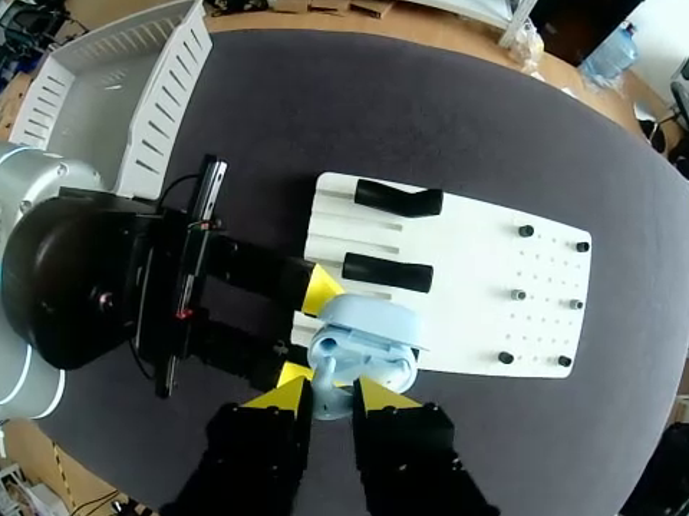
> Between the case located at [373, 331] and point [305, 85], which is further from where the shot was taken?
Point [305, 85], it's more distant.
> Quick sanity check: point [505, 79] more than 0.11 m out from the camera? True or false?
true
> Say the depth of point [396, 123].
Depth: 0.271 m.
